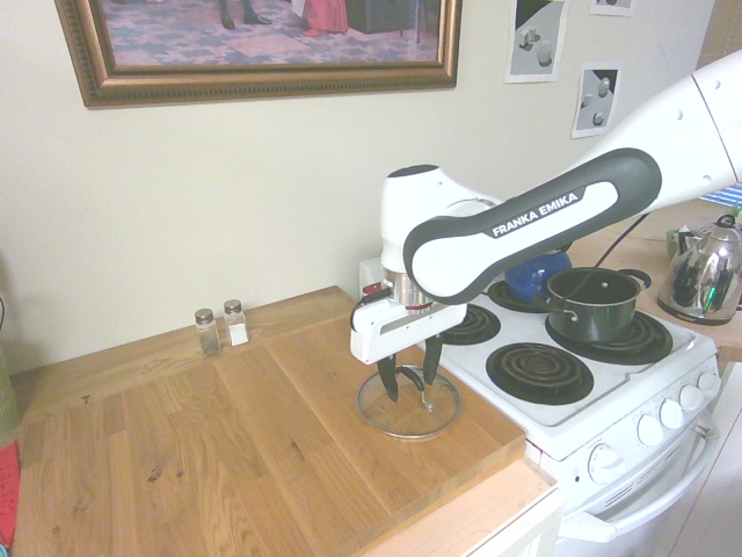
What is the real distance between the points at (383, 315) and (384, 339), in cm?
3.8
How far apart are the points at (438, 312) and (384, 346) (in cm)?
10.4
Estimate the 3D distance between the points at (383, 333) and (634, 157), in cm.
36.2
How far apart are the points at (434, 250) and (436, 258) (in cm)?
0.9
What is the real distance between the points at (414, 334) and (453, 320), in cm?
8.0
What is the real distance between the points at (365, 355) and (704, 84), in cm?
45.9
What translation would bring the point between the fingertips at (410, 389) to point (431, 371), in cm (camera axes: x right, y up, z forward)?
3.3, 2.7, 0.1
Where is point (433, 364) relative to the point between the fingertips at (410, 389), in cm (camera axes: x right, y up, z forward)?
3.4, 3.9, -0.4
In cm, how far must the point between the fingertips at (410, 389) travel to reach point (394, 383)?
5.6
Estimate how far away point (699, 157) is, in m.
0.399
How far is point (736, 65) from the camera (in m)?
0.383
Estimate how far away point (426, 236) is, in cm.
48.8
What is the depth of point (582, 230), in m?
0.428
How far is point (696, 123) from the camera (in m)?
0.395
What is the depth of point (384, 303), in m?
0.635
